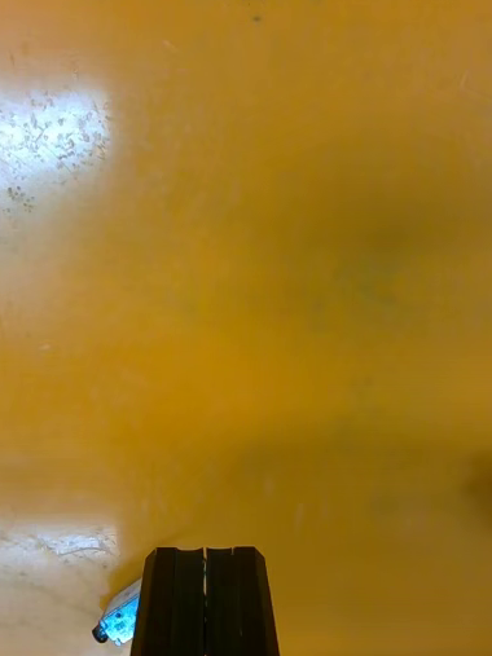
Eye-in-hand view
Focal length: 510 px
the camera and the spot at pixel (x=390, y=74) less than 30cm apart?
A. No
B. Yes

B.

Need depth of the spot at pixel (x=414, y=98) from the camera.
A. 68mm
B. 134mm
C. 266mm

B.

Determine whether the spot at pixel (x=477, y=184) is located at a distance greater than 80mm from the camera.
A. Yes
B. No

A.

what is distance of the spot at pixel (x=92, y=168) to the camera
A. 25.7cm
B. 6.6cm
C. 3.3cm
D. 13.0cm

D.

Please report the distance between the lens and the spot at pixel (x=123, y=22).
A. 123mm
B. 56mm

A.

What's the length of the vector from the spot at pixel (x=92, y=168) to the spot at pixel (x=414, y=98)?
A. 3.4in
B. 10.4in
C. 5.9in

A.

